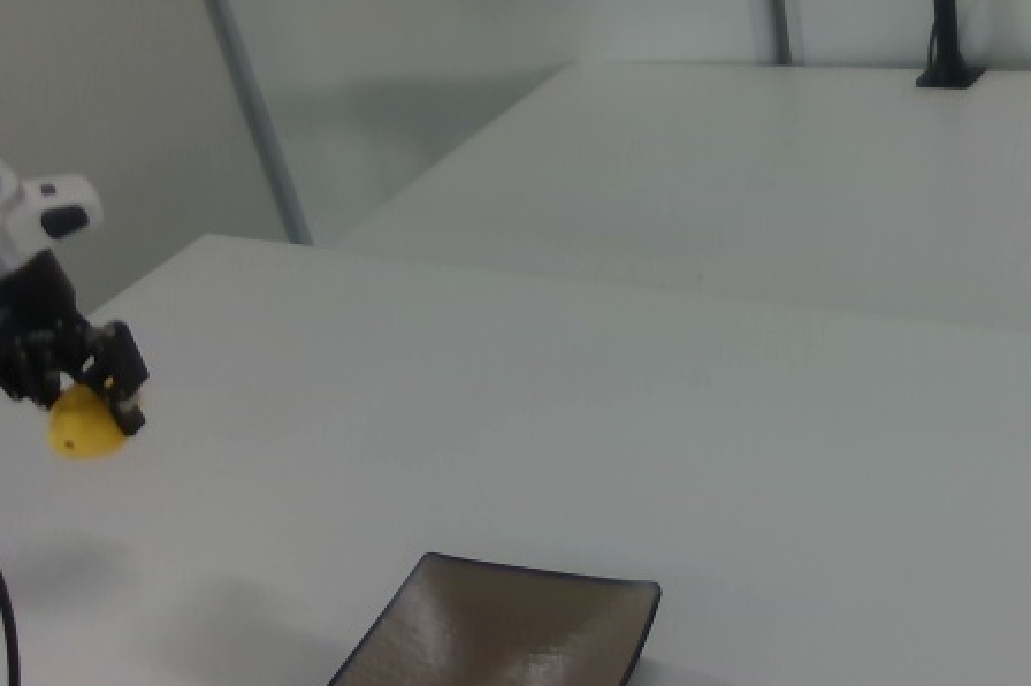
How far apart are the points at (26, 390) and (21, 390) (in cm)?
0.3
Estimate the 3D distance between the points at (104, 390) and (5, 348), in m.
0.086
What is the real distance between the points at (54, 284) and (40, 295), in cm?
1.6
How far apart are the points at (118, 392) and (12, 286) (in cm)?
11.9
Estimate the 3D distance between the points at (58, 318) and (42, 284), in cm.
3.0
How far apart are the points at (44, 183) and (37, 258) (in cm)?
5.9
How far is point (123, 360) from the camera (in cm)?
110.6
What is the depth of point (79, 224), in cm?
106.2
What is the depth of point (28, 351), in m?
1.110
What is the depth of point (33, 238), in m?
1.044
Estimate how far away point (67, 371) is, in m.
1.111
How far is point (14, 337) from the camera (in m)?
1.071
